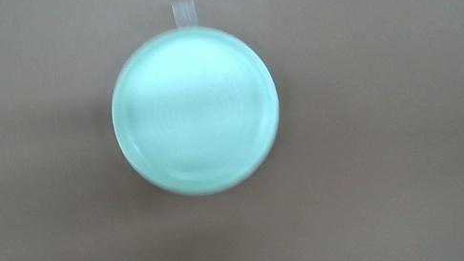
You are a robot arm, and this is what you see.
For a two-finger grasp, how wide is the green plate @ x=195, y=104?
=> ~18.8 cm
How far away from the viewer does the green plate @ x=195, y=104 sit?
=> ~41.7 cm
